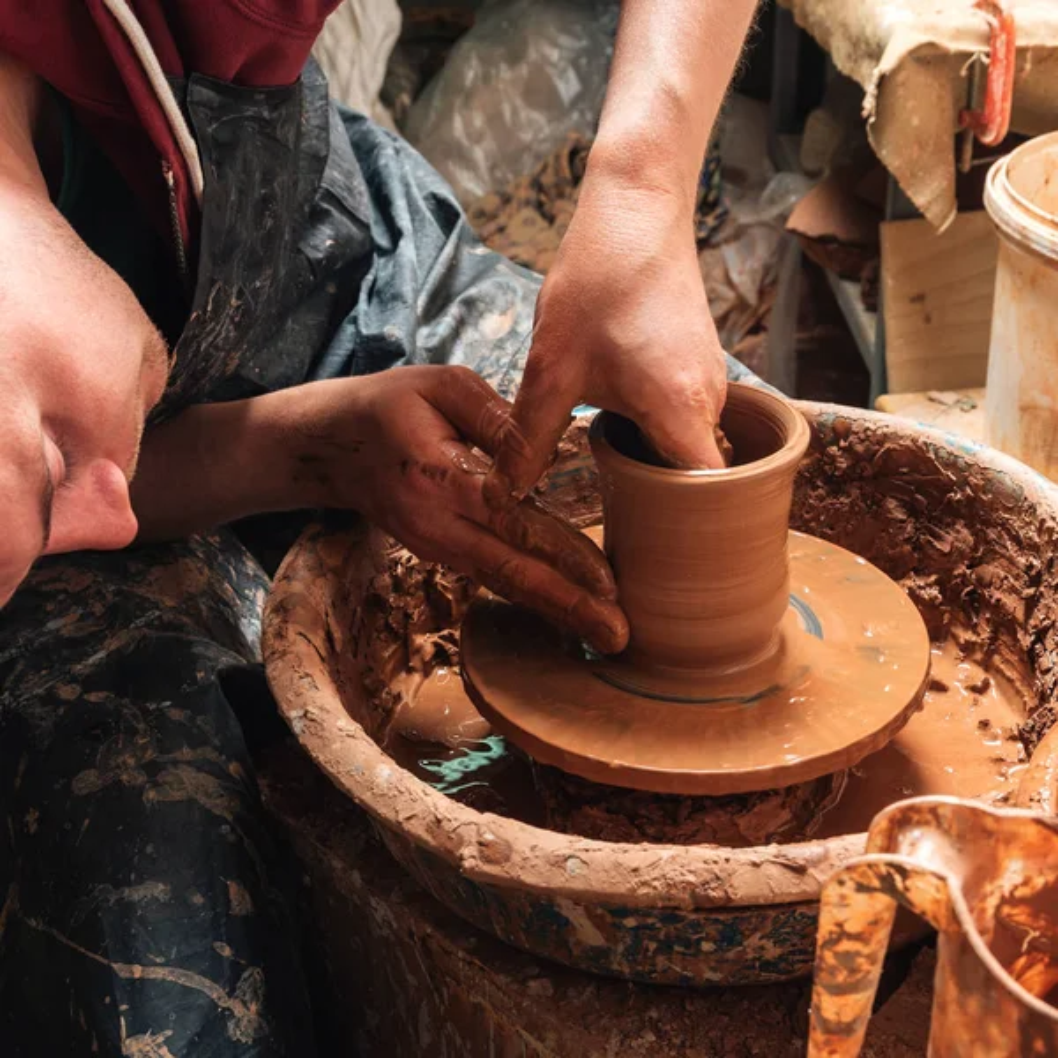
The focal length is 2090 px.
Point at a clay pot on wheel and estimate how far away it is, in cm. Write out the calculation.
Pixel: (704, 538)
Edge pixels: (683, 669), (732, 383)
Apparent size = sqrt((732 - 683)**2 + (669 - 383)**2) = 290 px
Actual size ~ 15.1 cm
Distance from the camera = focal length * actual size / apparent size = 2090 * 15.1 / 290 = 108.8 cm
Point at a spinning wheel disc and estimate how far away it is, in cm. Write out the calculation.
Pixel: (713, 713)
Edge pixels: (484, 713), (928, 667)
Apparent size = sqrt((928 - 484)**2 + (713 - 667)**2) = 446 px
Actual size ~ 23.6 cm
Distance from the camera = focal length * actual size / apparent size = 2090 * 23.6 / 446 = 110.6 cm
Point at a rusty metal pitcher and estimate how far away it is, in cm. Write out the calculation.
Pixel: (968, 919)
Edge pixels: (847, 1057), (1037, 815)
Apparent size = sqrt((1037 - 847)**2 + (1057 - 815)**2) = 308 px
Actual size ~ 11.9 cm
Distance from the camera = focal length * actual size / apparent size = 2090 * 11.9 / 308 = 80.8 cm
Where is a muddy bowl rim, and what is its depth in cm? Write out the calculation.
Pixel: (538, 845)
Edge pixels: (327, 774), (1053, 514)
Apparent size = sqrt((1053 - 327)**2 + (774 - 514)**2) = 771 px
Actual size ~ 35.6 cm
Distance from the camera = focal length * actual size / apparent size = 2090 * 35.6 / 771 = 96.5 cm
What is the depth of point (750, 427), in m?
1.15
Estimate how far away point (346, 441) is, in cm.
119.5
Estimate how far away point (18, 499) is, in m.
0.93
